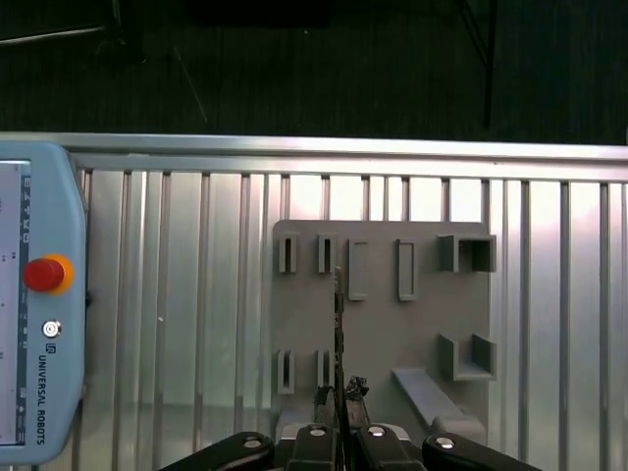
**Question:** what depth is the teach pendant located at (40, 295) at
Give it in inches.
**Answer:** About 13.7 in

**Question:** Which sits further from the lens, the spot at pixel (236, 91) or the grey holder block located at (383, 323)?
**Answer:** The spot at pixel (236, 91)

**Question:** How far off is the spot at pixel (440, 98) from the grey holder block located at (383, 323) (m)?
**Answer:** About 1.007 m

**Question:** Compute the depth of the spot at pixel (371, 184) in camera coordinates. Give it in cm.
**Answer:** About 38.3 cm

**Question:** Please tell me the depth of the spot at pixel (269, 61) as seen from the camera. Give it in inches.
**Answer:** About 46.5 in

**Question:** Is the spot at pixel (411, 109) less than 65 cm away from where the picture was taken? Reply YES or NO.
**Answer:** NO

